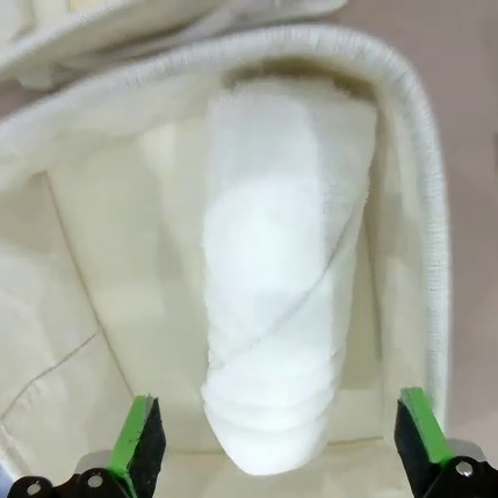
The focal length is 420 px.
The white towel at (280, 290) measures 0.073 m across.
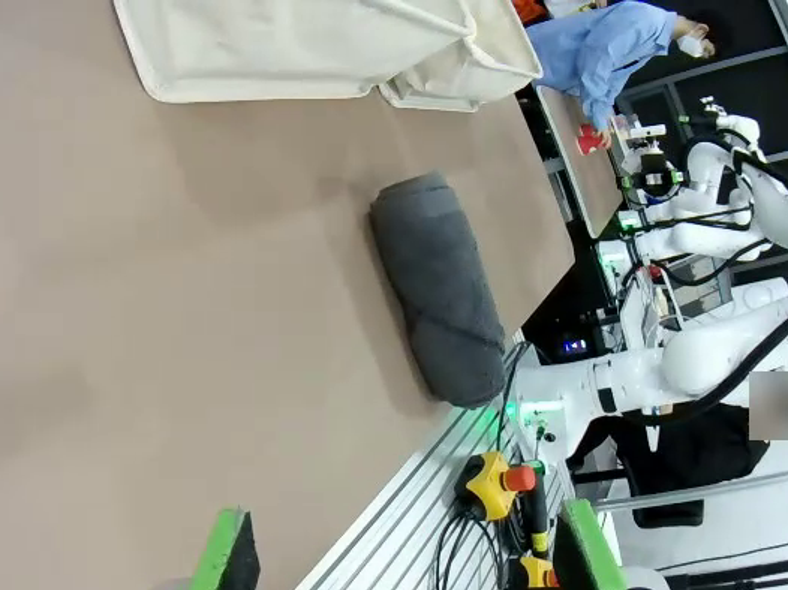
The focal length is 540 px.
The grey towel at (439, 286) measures 0.079 m across.
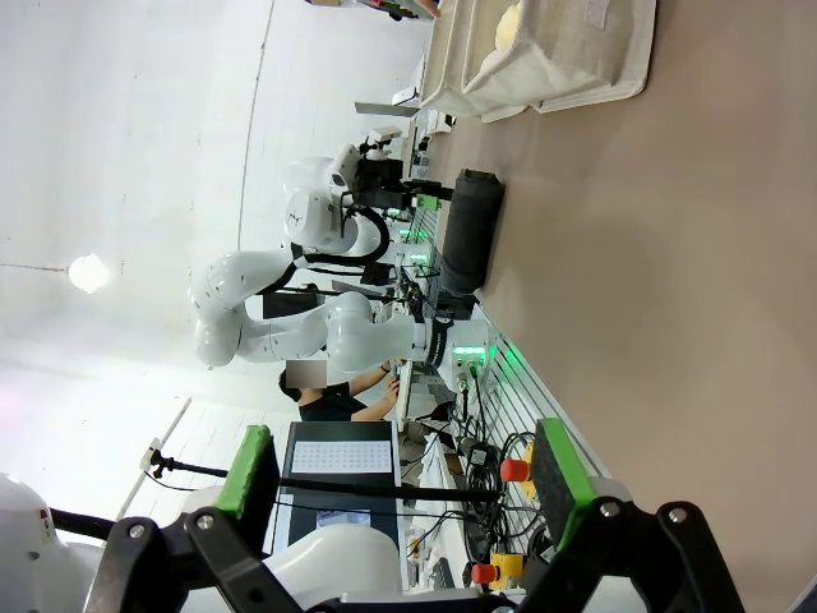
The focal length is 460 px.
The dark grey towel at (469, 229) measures 0.080 m across.
